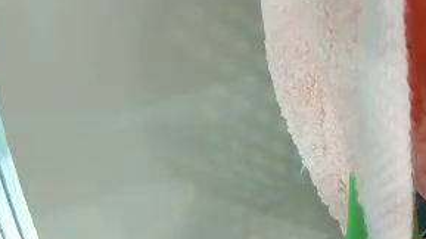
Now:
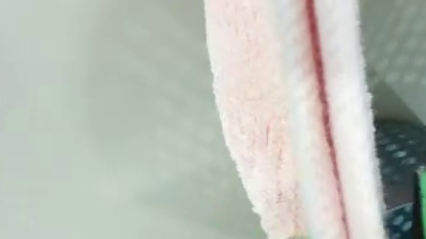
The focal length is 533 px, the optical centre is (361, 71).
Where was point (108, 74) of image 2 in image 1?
[158, 52]
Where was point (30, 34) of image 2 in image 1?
[74, 10]
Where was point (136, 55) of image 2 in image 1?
[189, 32]
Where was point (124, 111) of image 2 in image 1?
[175, 91]
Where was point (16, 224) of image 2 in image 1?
[56, 210]
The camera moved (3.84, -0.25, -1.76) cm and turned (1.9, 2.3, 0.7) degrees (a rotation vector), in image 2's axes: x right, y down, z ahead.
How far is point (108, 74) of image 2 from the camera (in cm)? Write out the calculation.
Same point in image 1: (158, 52)
Lens distortion: too large to triangulate
Depth ≈ 45.9 cm
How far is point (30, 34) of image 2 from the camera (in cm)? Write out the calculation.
Same point in image 1: (74, 10)
Lens distortion: too large to triangulate
Depth ≈ 42.6 cm
